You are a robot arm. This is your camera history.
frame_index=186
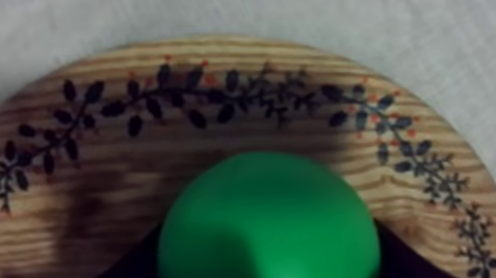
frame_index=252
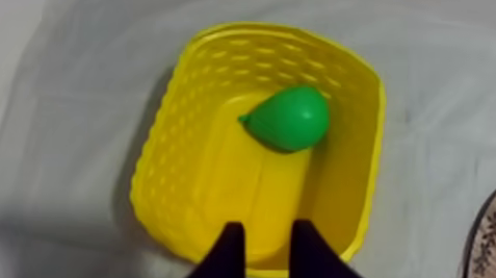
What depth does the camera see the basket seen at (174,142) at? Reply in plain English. The camera is 38.0 centimeters from the basket seen at (174,142).
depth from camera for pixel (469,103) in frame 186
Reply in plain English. 17.5 centimeters or so.
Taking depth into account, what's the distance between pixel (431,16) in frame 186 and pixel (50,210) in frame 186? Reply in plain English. Around 19.2 centimeters.
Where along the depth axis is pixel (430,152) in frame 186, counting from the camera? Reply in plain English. It's about 15.9 centimeters away.
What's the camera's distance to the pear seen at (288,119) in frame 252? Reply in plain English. Somewhere near 41.1 centimeters.
